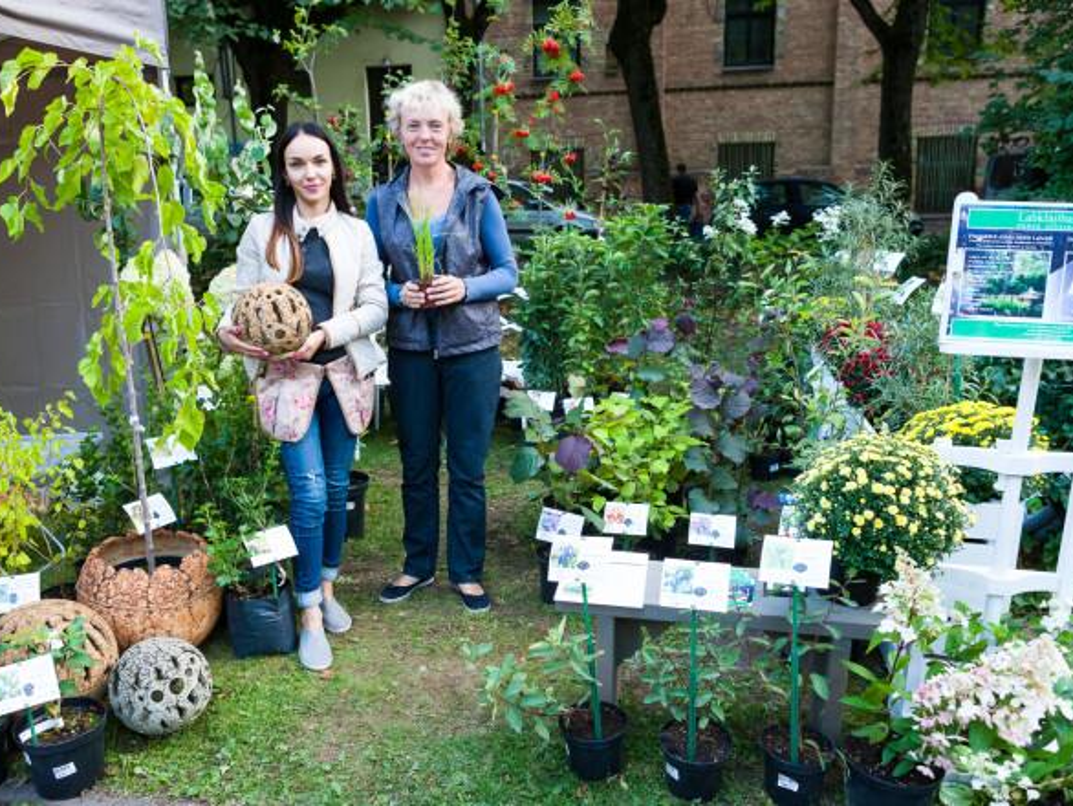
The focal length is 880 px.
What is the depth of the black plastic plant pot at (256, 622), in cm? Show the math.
Edges: (227, 627), (295, 618)
Actual size ≈ 23.5 cm
Apparent size = sqrt((295 - 227)^2 + (627 - 618)^2) = 69 px
Depth = focal length * actual size / apparent size = 880 * 23.5 / 69 = 299.7 cm
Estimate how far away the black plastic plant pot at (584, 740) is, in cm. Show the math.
Edges: (589, 702), (589, 782)
Actual size ≈ 21.2 cm
Apparent size = 782 - 702 = 80 px
Depth = focal length * actual size / apparent size = 880 * 21.2 / 80 = 233.2 cm
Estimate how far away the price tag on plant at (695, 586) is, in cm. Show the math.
Edges: (660, 586), (729, 586)
Actual size ≈ 17.7 cm
Apparent size = 729 - 660 = 69 px
Depth = focal length * actual size / apparent size = 880 * 17.7 / 69 = 225.7 cm
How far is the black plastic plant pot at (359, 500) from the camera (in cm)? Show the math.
Edges: (359, 470), (353, 539)
Actual size ≈ 31.5 cm
Apparent size = sqrt((359 - 353)^2 + (539 - 470)^2) = 69 px
Depth = focal length * actual size / apparent size = 880 * 31.5 / 69 = 401.7 cm
